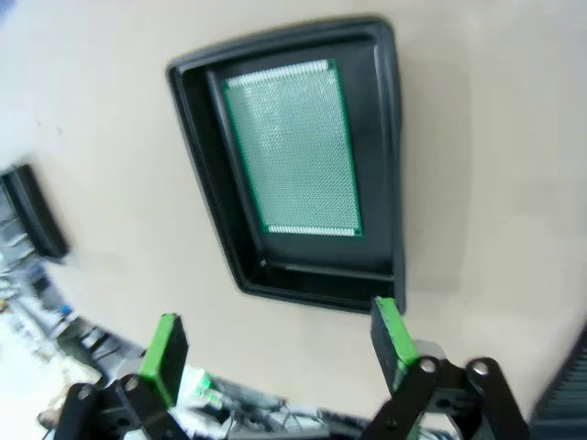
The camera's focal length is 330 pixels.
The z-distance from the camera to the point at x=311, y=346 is 32.9 cm.
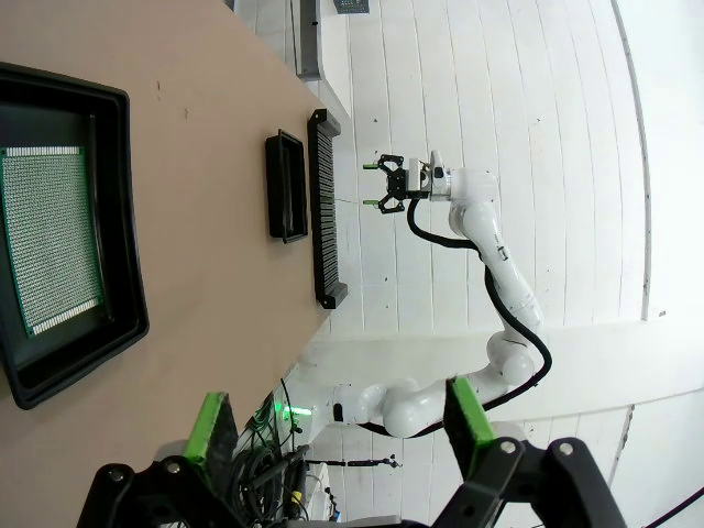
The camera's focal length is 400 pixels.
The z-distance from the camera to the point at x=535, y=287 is 197.9 cm.
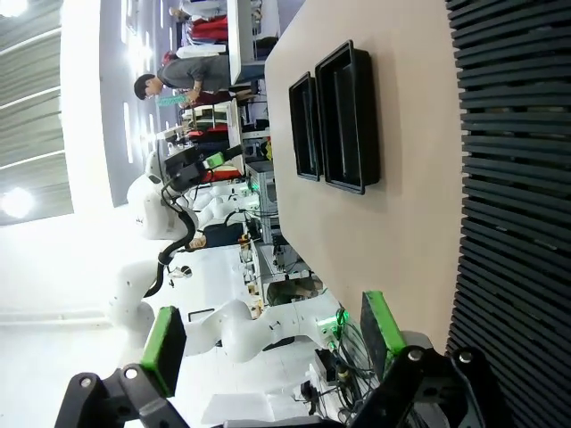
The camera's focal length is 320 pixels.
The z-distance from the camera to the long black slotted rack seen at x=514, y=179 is 17.0 cm.
